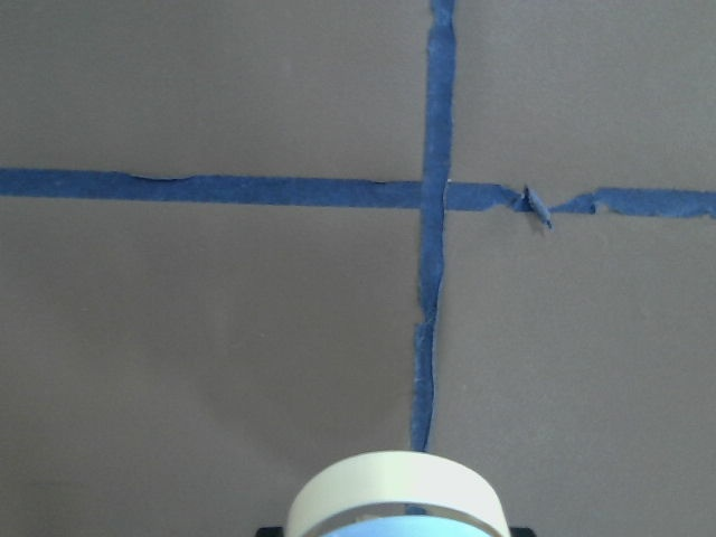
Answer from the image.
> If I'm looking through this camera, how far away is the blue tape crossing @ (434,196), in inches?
Close to 7.5 inches.
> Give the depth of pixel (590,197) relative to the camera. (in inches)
It's about 7.5 inches away.
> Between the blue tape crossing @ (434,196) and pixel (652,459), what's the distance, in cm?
Estimated: 13.4 centimetres.
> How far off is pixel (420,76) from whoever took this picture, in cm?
That's 18.5 centimetres.
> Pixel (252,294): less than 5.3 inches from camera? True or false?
False
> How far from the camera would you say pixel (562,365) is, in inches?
Somewhere near 7.8 inches.
